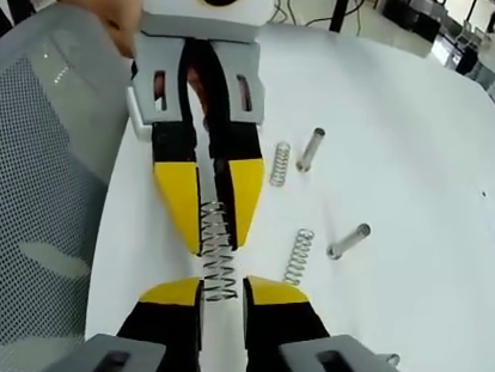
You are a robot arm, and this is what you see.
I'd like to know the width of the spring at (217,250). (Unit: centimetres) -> 1.5 centimeters, roughly.
